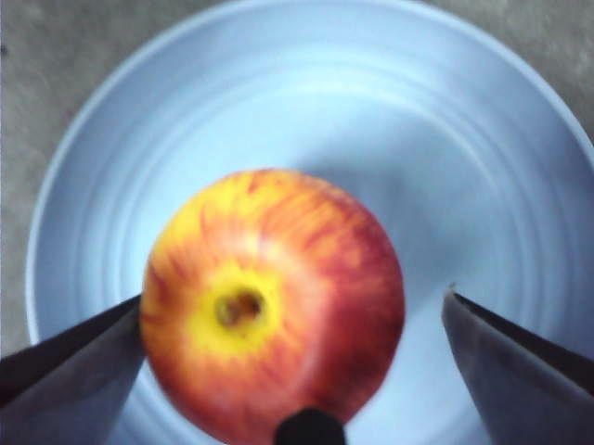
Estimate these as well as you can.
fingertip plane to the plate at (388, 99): 5.8 centimeters
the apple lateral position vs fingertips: left by 0.7 centimeters
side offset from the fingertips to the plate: right by 3.4 centimeters
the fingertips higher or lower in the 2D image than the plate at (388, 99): lower
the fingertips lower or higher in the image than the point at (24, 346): higher
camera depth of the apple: 9.5 centimeters
